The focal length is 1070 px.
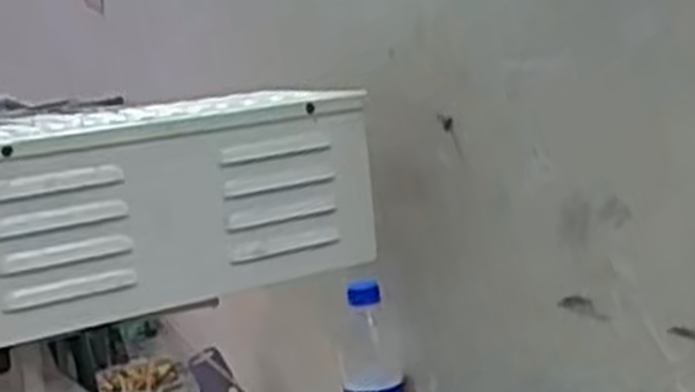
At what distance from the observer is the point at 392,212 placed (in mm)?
1001

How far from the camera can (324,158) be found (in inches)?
31.50

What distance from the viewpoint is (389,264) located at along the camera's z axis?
1.01m

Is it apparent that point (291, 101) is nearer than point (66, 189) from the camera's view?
No

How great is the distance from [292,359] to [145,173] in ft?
2.72

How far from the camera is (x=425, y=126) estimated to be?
0.90 metres

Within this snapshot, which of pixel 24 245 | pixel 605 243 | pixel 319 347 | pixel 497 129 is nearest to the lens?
pixel 24 245

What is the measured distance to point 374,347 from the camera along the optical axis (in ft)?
3.21

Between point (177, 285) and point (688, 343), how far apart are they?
0.35 m

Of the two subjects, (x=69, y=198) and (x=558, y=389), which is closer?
(x=69, y=198)

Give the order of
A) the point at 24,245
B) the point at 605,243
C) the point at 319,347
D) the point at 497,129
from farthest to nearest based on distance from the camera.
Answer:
1. the point at 319,347
2. the point at 497,129
3. the point at 605,243
4. the point at 24,245

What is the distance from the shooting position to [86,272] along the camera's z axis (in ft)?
2.36

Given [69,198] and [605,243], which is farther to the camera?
[605,243]

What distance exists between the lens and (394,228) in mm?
1004

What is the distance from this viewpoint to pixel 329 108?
0.81 meters

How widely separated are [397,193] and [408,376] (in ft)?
0.55

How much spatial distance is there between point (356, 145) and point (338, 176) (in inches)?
1.08

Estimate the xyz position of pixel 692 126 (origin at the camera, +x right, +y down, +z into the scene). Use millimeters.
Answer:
(225, -45, 716)

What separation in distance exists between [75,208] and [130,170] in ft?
0.15

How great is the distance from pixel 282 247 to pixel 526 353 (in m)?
0.22

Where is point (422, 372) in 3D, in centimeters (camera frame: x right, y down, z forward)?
(6.6, 15.5, 94.9)

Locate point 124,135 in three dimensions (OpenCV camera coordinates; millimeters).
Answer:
(-154, -42, 738)

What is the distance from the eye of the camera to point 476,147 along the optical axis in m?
0.89
